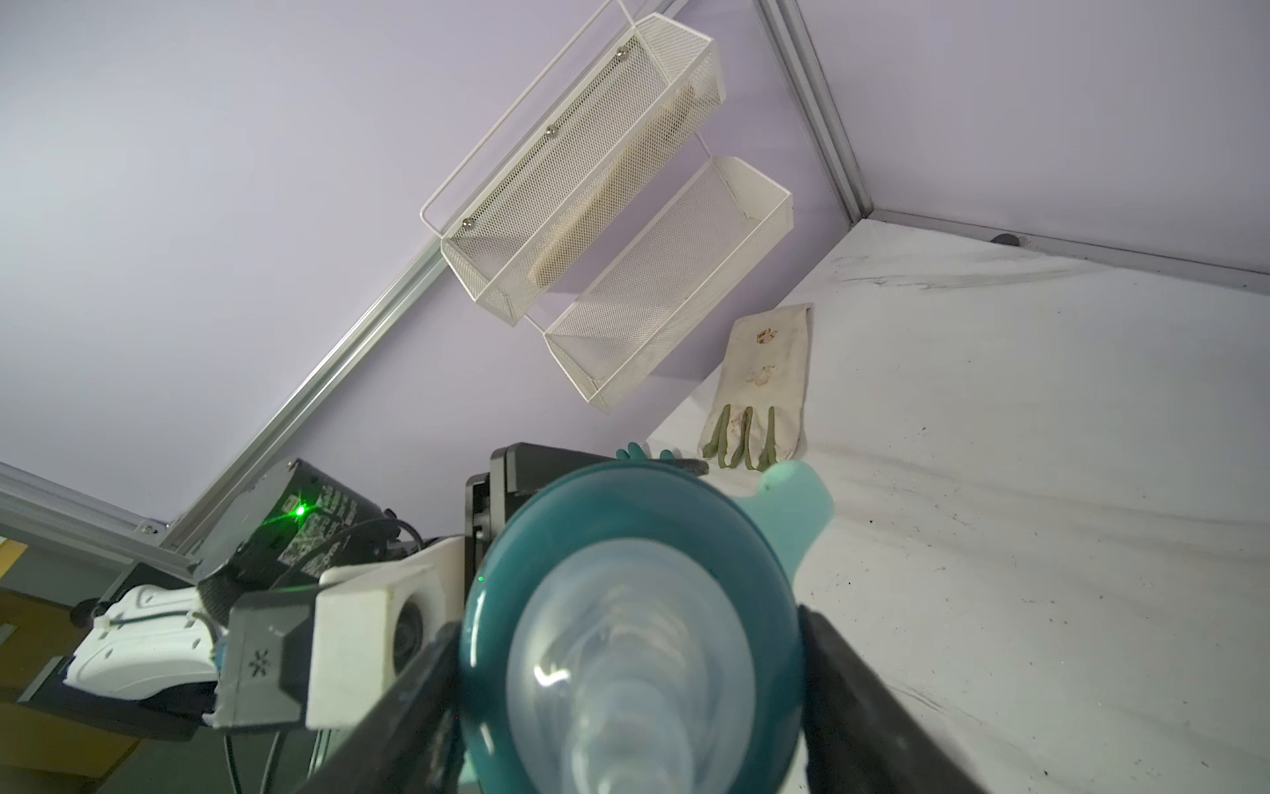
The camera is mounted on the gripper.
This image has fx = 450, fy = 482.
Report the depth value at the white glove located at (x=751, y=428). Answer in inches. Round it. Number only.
23

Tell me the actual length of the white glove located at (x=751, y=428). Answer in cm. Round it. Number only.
24

